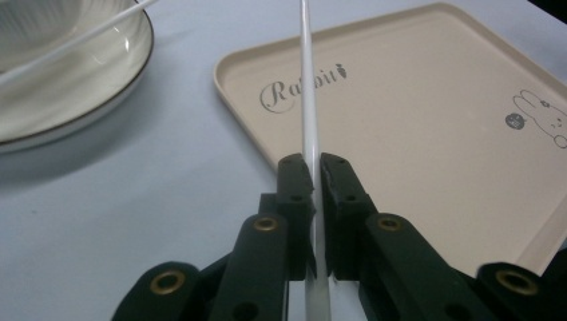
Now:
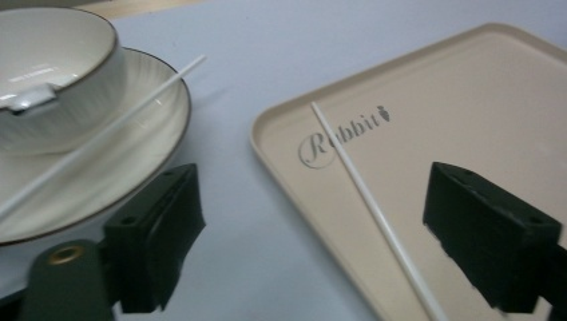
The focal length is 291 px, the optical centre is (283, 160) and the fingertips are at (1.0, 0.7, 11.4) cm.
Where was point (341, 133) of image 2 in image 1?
[301, 84]
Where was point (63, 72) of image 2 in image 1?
out of view
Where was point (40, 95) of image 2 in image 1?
out of view
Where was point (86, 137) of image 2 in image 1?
[36, 53]
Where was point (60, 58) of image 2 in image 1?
out of view
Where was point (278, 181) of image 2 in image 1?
[241, 120]
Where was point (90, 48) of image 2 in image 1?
out of view
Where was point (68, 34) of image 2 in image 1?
out of view
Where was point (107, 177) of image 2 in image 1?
[59, 101]
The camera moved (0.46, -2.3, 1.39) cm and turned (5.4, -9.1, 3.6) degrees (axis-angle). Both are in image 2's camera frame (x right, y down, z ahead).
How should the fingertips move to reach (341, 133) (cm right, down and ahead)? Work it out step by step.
Match in image 1: (301, 84)
Lens distortion: small
Corrected for the turn = (301, 84) rotated by (-5.4, 9.1, -3.6) degrees = (343, 109)
Shift in y = 109 - 133 = -24 px
Pixels from centre = 109 - 160 = -51 px
Depth = (focal length * move down - pixels from centre * move ahead) / shift = (291 * (-2.3) - (-51) * 1.39) / (-24) = (-669.3 - (-70.89)) / (-24) = -598.41 / (-24) = 24.9 cm
Right of the camera = (x - centre x) * depth / focal length = (341 - 283) * 24.9 / 291 = 5.0 cm
Down from the camera = (y - centre y) * depth / focal length = (133 - 160) * 24.9 / 291 = -2.3 cm
Offset = (right, down, depth) - fingertips = (5.0, -2.3, 24.9) - (1.0, 0.7, 11.4) = (4.0, -3.0, 13.5) cm
Between the fingers? no
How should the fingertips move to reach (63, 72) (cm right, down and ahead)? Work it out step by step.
Match in image 1: out of view, so can't triangulate
Depth: about 21.6 cm
Right of the camera: about -16.5 cm
Down from the camera: about -6.6 cm
Offset = (right, down, depth) - fingertips = (-16.5, -6.6, 21.6) - (1.0, 0.7, 11.4) = (-17.5, -7.3, 10.2) cm
Between the fingers? no
